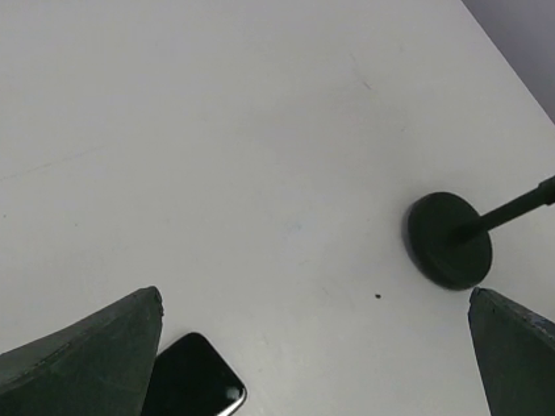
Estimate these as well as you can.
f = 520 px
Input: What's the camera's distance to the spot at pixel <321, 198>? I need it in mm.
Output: It's about 525 mm away.
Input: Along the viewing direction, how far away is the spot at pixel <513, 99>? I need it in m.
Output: Roughly 0.734 m.
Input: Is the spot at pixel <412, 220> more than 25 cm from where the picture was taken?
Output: yes
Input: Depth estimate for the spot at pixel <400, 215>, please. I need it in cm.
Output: I'd say 55.4 cm.
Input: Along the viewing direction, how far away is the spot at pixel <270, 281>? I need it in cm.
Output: Roughly 46.3 cm.
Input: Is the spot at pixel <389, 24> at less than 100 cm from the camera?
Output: yes
